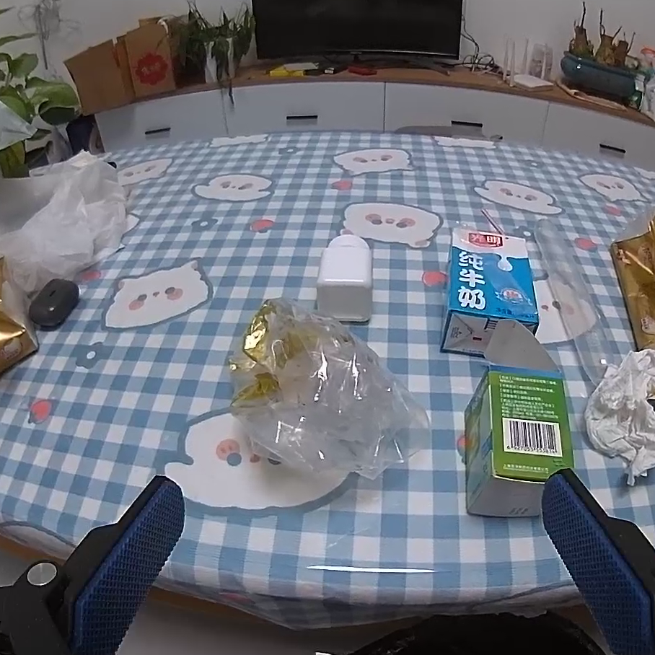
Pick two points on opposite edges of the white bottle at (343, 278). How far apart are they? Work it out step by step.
True size: about 4.0 cm
Edges: (317, 278), (372, 278)
Size in the image = 372 - 317 = 55 px
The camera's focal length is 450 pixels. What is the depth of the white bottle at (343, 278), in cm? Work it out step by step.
Distance from the camera = focal length * true size / size in the image = 450 * 4.0 / 55 = 32.7 cm
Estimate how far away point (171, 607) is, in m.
0.580
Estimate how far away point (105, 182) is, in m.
0.442
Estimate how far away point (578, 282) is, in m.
0.380
